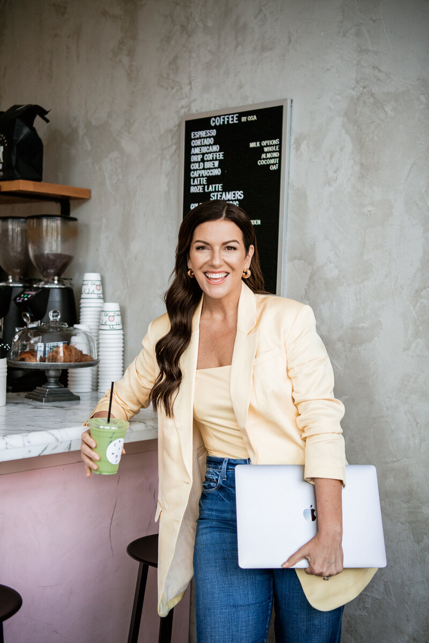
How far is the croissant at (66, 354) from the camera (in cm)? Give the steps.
Opposite edges: (48, 355), (82, 355)
Actual size ≈ 13.1 cm
Size in pixels = 82 - 48 = 34 px
Focal length ≈ 640 px
Depth = focal length * actual size / size in pixels = 640 * 13.1 / 34 = 246.6 cm
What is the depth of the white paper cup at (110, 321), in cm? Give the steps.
Opposite edges: (99, 325), (121, 325)
Actual size ≈ 9.6 cm
Size in pixels = 121 - 99 = 22 px
Depth = focal length * actual size / size in pixels = 640 * 9.6 / 22 = 279.3 cm
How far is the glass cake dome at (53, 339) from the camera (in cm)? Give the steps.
Opposite edges: (11, 344), (96, 344)
Actual size ≈ 33.0 cm
Size in pixels = 96 - 11 = 85 px
Depth = focal length * actual size / size in pixels = 640 * 33.0 / 85 = 248.5 cm
